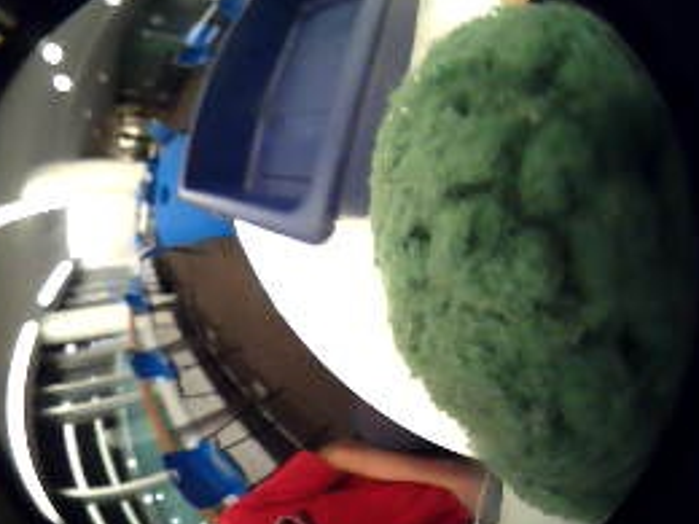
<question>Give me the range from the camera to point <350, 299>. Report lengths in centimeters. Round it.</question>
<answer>Around 21cm.</answer>
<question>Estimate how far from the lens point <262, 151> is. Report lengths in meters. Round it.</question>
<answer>About 0.24m.</answer>
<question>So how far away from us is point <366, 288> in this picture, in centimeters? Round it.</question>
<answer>Roughly 20cm from the viewpoint.</answer>
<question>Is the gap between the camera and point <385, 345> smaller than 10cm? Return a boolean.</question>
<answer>false</answer>
